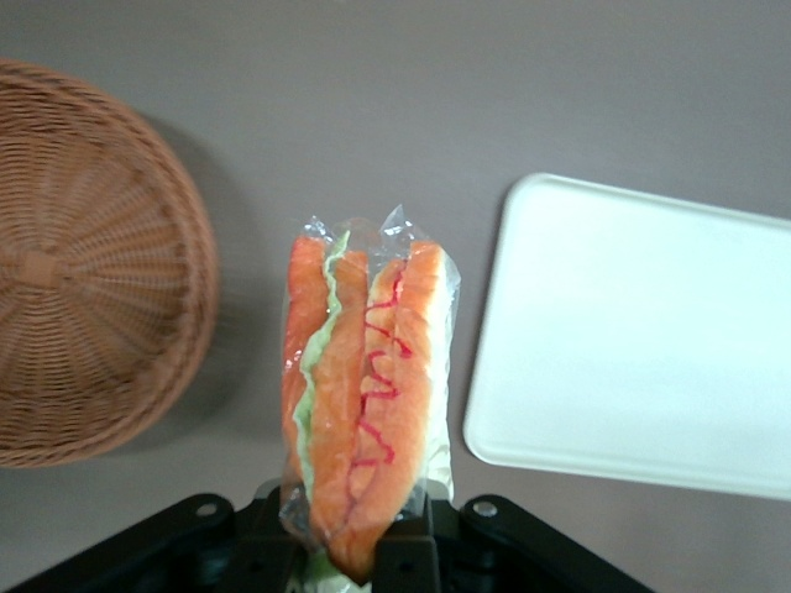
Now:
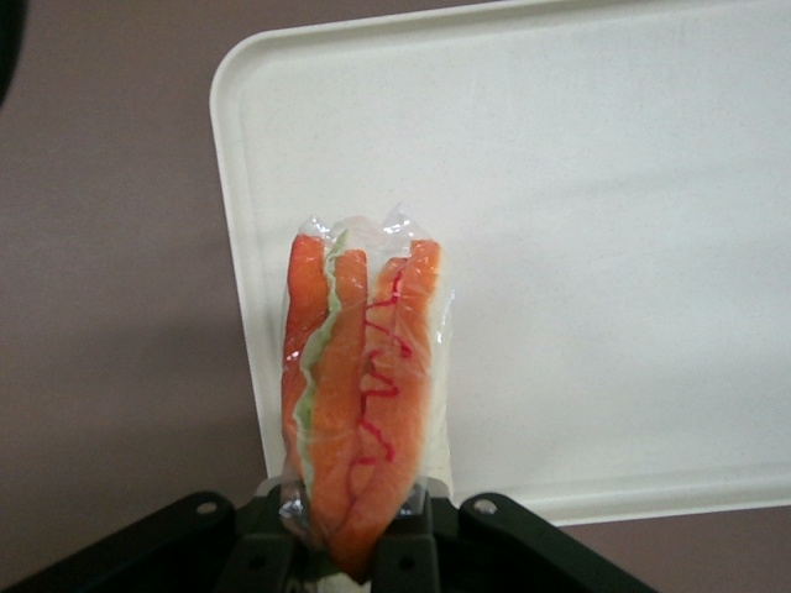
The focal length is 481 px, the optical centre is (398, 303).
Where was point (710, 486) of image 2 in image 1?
[692, 475]
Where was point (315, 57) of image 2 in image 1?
[566, 190]
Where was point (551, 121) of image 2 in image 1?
[672, 260]
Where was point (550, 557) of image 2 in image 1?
on the gripper
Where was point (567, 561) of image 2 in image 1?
on the gripper
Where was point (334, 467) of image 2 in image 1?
moved
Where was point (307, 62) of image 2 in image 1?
[561, 191]
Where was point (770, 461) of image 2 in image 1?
[724, 468]
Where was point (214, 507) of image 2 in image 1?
on the gripper
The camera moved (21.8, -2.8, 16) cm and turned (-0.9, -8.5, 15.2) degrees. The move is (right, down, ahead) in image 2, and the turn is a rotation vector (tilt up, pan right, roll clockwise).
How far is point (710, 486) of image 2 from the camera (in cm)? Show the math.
Same point in image 1: (692, 475)
Lens distortion: small
Corrected for the turn = (692, 475) rotated by (0.9, 8.5, -15.2) degrees = (838, 384)
Shift in x = 838 - 710 = 128 px
Pixels from centre = 838 - 398 = 440 px
Depth = (focal length * move right - pixels from centre * move ahead) / shift = (481 * 21.8 - 440 * 16) / 128 = (10485.8 - 7040) / 128 = 3445.8 / 128 = 26.9 cm
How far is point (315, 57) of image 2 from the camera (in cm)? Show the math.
Same point in image 1: (566, 190)
Lens distortion: small
Corrected for the turn = (566, 190) rotated by (0.9, 8.5, -15.2) degrees = (611, 122)
Shift in x = 611 - 315 = 296 px
Pixels from centre = 611 - 398 = 213 px
Depth = (focal length * move right - pixels from centre * move ahead) / shift = (481 * 21.8 - 213 * 16) / 296 = (10485.8 - 3408) / 296 = 7077.8 / 296 = 23.9 cm
